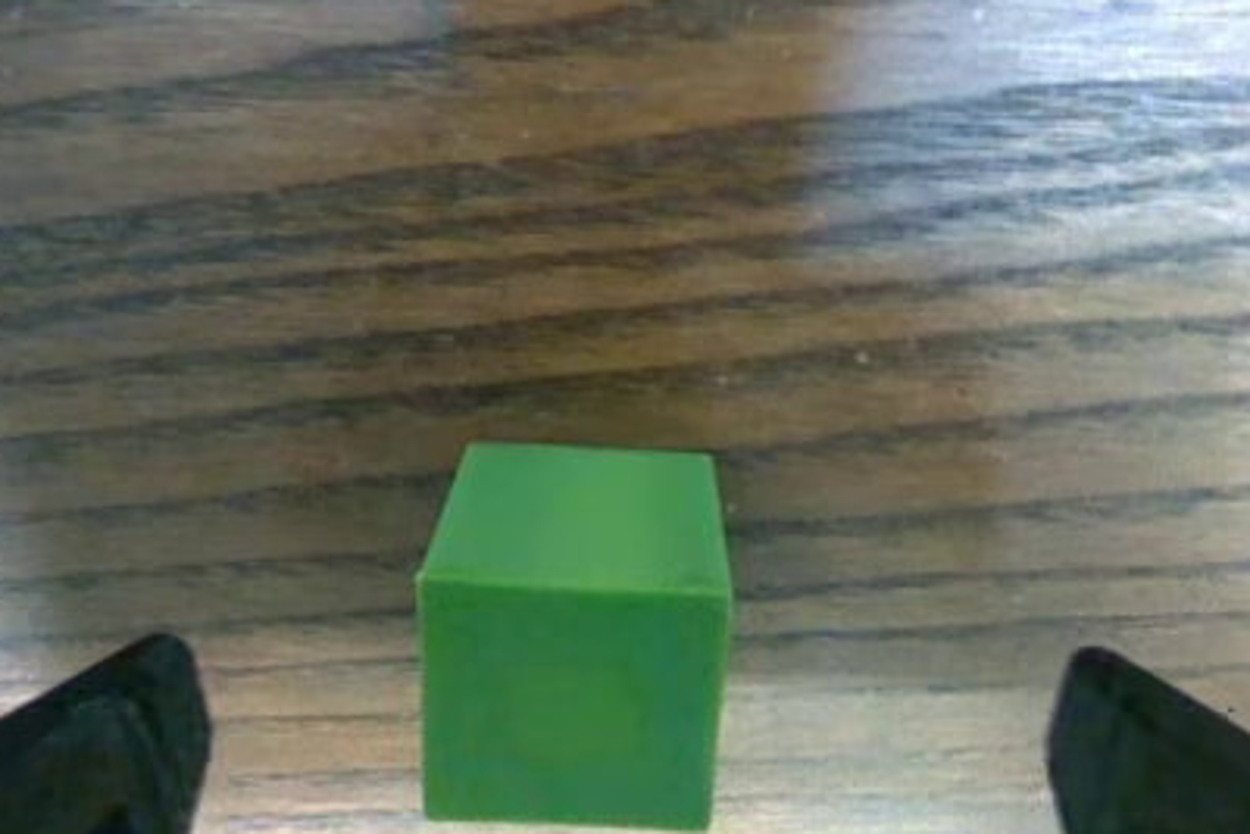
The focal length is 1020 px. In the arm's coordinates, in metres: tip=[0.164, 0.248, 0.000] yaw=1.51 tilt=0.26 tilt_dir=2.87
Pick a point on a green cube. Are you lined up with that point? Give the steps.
Green cube: pixel (576, 632)
Spot straight below the gripper: (633, 687)
Error right in the picture ≈ -0.004 m
Error up in the picture ≈ 0.013 m
Picture right, in the arm's axes = (cos(yaw), sin(yaw)) = (cos(1.51), sin(1.51)) = (0.061, 0.998)
Picture up, in the arm's axes = (-sin(yaw), cos(yaw)) = (-0.998, 0.061)
Move = error right × picture right + error up × picture up = -0.004 × (0.061, 0.998) + 0.013 × (-0.998, 0.061) = (-0.013, -0.003) m
Goal = tip + move = (0.164, 0.248) + (-0.013, -0.003) = (0.151, 0.245) m
Distance to move = √((-0.013)² + (-0.003)²) = 0.013 m
Lined up (within 0.02 m)? 0.013 < 0.02, so yes
